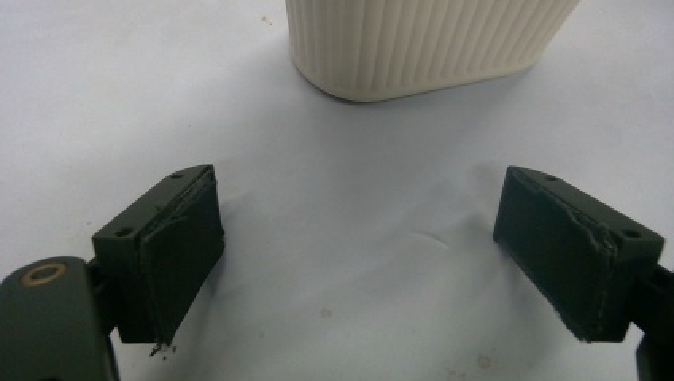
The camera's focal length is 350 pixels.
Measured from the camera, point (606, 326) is 6cm away.
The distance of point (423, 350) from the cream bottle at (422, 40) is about 9cm.
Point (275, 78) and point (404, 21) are 5cm apart.
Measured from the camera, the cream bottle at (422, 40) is 10cm away.
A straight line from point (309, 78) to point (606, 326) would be 10cm long.
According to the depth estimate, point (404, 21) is 9cm from the camera.
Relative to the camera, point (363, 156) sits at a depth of 11cm.
